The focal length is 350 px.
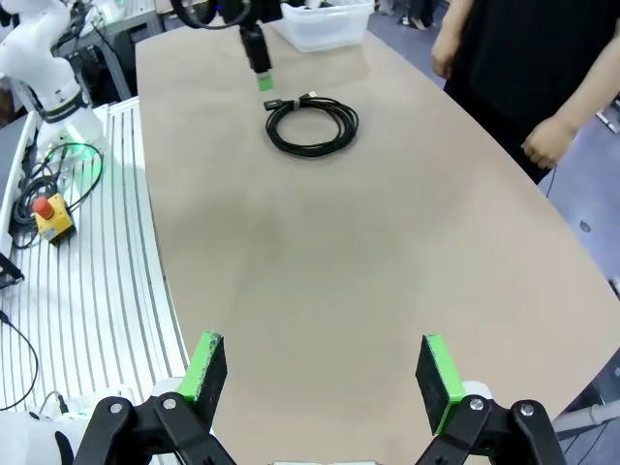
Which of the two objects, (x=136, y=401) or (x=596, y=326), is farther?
(x=136, y=401)

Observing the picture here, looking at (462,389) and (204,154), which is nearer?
(462,389)

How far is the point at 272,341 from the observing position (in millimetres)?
390

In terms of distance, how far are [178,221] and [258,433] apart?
0.307 m

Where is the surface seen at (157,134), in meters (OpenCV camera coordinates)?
(-0.283, -0.195, 0.588)

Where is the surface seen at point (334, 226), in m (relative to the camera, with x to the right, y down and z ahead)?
(0.033, -0.018, 0.474)

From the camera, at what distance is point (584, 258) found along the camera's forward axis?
0.444 metres

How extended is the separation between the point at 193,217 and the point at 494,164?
0.502 m

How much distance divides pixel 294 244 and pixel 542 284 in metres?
0.358

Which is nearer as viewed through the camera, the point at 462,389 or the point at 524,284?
the point at 462,389

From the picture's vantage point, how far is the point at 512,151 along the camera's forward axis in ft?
2.490

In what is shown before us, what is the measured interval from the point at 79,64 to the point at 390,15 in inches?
108.67

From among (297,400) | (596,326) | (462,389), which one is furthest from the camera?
(596,326)

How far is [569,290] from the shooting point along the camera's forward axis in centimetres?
41.5

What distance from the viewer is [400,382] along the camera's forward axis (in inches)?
14.27

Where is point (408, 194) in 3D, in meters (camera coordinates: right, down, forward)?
(0.145, -0.067, 0.505)

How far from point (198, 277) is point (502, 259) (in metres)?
0.416

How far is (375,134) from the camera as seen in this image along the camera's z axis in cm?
57.6

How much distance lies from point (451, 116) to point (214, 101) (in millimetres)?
462

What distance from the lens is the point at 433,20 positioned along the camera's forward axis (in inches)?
114.08

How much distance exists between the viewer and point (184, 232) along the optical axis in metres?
0.472

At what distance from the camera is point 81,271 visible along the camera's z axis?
23.57 inches

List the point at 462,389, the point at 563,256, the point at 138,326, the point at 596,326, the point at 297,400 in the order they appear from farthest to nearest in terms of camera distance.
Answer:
the point at 138,326 > the point at 563,256 > the point at 596,326 > the point at 297,400 > the point at 462,389
